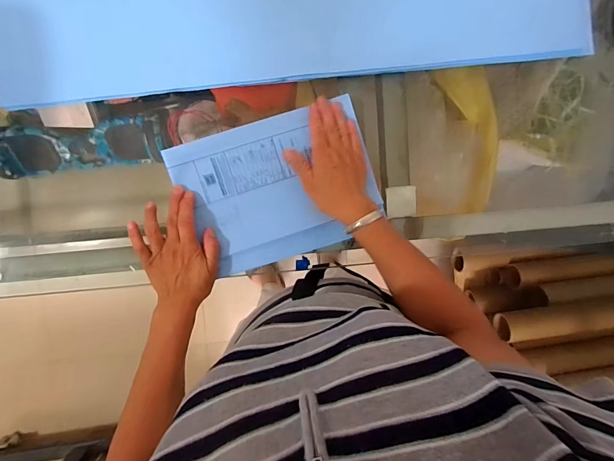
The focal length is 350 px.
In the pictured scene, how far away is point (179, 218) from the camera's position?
50.8cm

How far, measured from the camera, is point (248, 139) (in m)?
0.529

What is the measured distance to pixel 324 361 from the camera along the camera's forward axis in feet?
1.051

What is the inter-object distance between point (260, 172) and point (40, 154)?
1167 millimetres

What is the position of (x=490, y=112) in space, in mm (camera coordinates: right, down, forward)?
(362, -233, 685)

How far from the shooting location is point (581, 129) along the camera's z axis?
992 mm

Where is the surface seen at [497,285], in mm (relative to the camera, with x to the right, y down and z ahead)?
(677, 196, 1236)

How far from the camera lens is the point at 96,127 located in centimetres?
123.5

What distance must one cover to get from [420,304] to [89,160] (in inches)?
54.61

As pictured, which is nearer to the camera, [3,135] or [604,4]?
[3,135]

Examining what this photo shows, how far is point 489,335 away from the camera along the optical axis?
391mm

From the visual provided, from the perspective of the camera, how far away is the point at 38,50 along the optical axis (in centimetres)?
50.2

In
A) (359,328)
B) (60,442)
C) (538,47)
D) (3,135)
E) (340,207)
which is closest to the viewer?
(359,328)

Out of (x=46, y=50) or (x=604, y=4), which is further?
(x=604, y=4)

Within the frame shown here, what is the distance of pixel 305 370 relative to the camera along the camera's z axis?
319 mm

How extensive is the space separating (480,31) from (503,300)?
0.932 metres

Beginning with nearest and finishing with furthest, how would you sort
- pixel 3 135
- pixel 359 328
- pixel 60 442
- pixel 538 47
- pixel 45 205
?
pixel 359 328, pixel 538 47, pixel 3 135, pixel 45 205, pixel 60 442

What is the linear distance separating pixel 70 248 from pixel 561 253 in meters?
1.208

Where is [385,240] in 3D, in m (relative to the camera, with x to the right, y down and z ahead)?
(0.108, 0.014, 0.479)

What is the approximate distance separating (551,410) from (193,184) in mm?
488

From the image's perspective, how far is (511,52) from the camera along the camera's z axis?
0.627m

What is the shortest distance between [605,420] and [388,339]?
157 millimetres

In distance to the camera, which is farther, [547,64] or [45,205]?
[45,205]
